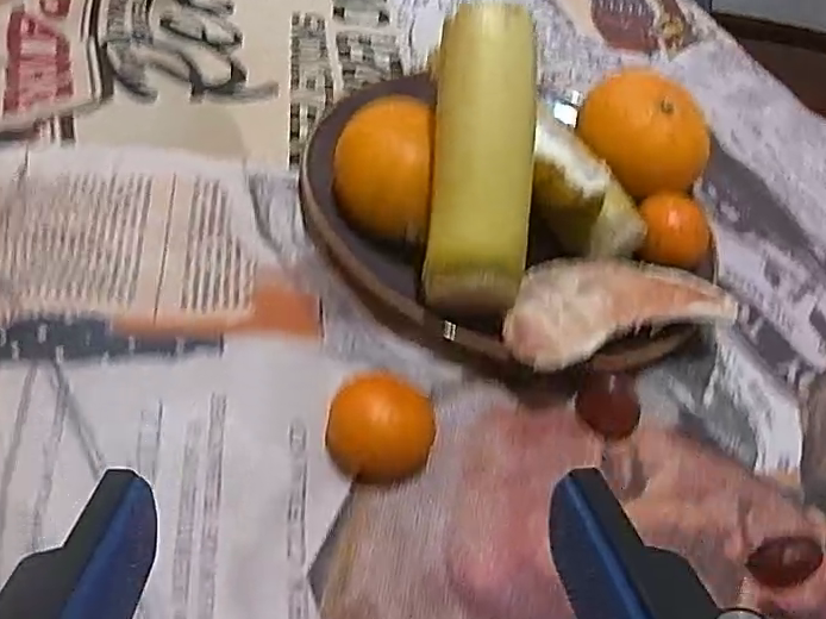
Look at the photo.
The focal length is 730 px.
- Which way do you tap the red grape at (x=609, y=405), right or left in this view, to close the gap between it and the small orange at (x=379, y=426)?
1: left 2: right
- 1
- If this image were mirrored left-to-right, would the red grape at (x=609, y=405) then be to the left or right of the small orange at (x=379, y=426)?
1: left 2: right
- 1
